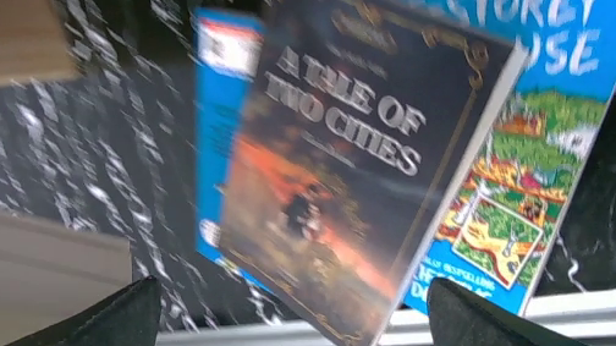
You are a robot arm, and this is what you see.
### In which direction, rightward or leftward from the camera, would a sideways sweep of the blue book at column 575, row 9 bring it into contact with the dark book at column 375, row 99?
Leftward

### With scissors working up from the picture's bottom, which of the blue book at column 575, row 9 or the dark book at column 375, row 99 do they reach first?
The dark book

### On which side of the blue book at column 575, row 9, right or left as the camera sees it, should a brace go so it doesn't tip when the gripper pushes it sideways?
Right

